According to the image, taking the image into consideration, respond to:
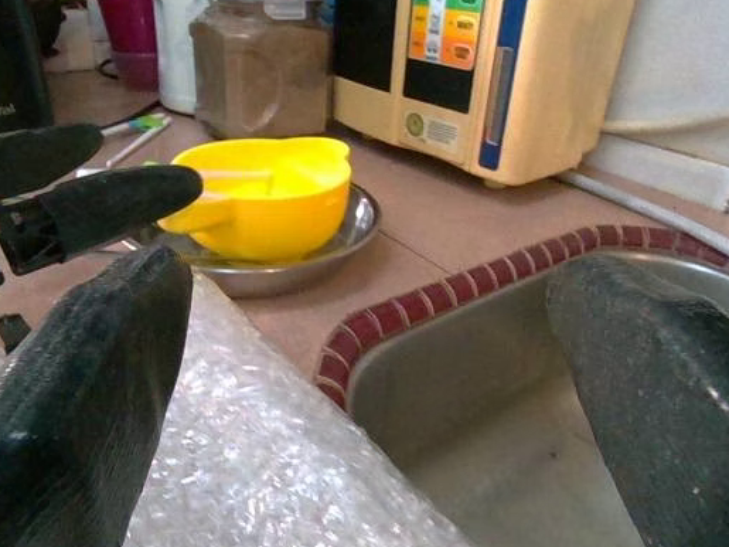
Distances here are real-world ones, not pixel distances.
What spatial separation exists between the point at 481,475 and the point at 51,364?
39.1 centimetres

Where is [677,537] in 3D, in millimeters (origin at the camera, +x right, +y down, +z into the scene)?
(38, 32, 72)

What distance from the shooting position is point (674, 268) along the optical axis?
419 mm

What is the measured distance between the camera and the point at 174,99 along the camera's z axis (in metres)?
0.617

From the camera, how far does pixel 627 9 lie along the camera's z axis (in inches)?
17.50

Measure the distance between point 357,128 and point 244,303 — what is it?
28.0 centimetres

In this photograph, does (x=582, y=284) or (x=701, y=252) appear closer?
(x=582, y=284)

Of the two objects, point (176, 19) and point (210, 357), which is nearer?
point (210, 357)

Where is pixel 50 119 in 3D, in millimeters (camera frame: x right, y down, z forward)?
(-270, -132, 467)

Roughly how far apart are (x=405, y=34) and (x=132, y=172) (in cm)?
29.7

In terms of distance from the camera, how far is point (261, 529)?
16.0cm

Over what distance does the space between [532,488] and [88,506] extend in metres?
0.402

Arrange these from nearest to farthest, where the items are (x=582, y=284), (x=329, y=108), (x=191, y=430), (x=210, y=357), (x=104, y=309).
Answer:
(x=104, y=309) < (x=582, y=284) < (x=191, y=430) < (x=210, y=357) < (x=329, y=108)

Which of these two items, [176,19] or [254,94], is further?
[176,19]

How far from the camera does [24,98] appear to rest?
43.3cm

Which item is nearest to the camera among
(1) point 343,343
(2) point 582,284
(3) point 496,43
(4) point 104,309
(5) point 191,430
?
(4) point 104,309

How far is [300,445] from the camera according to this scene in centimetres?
18.0

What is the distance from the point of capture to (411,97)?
472 mm

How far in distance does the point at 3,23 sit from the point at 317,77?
25.8cm

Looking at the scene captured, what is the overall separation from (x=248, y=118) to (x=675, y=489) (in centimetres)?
49.1

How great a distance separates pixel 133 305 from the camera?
73 millimetres

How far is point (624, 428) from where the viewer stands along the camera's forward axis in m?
0.081

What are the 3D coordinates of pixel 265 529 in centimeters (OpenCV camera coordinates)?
(-2.8, 7.1, 16.0)
